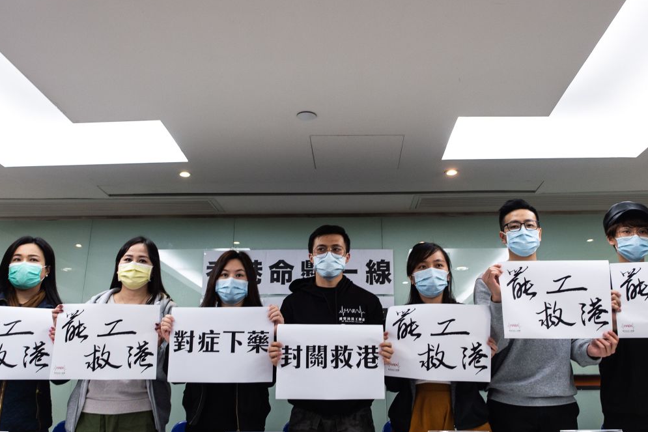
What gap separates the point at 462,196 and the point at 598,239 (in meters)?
1.28

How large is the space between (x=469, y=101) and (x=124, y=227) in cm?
325

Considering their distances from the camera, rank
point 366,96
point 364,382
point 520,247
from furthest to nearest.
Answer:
point 366,96, point 520,247, point 364,382

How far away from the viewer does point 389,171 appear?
374 cm

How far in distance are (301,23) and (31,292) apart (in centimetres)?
173

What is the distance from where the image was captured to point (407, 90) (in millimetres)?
2711

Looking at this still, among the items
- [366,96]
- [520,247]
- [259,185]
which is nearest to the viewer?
[520,247]

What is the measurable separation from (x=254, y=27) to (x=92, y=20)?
685 mm

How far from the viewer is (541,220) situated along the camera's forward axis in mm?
4464

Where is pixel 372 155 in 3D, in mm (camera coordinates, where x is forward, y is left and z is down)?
(3492, -333, -413)

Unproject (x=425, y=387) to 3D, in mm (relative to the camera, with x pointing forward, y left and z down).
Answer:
(2073, -404, 678)

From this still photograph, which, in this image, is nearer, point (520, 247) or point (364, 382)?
point (364, 382)

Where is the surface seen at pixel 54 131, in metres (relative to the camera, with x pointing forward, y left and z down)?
(3.66, 1.92, -0.60)

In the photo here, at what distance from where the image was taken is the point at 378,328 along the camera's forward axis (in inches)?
74.2

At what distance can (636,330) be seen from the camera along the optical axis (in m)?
1.85

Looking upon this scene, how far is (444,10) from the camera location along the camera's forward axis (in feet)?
6.92

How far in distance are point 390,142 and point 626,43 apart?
1396 mm

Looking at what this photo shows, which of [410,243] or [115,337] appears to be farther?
[410,243]

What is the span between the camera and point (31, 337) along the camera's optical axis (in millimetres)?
2030

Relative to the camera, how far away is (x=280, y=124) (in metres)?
3.08

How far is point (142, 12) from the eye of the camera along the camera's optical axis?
2.12m

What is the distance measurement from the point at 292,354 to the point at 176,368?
0.44 meters

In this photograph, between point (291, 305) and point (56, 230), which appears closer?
point (291, 305)
